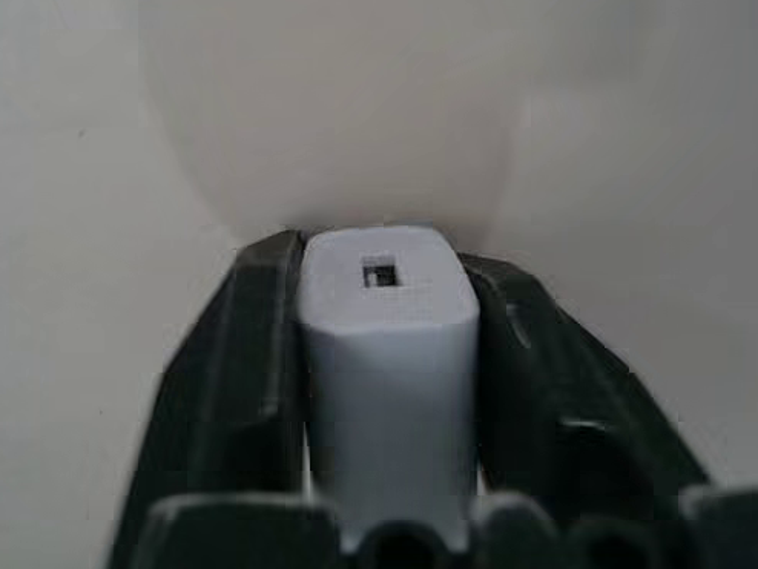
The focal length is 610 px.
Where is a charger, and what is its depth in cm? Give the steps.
Location: (387, 364)
Opposite edges: (309, 385), (474, 385)
Apparent size = 474 - 309 = 165 px
Physical size ≈ 2.1 cm
Distance from the camera = focal length × physical size / apparent size = 610 × 2.1 / 165 = 7.8 cm
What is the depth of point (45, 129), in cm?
9.8
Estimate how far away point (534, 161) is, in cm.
10.0
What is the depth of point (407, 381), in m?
0.074
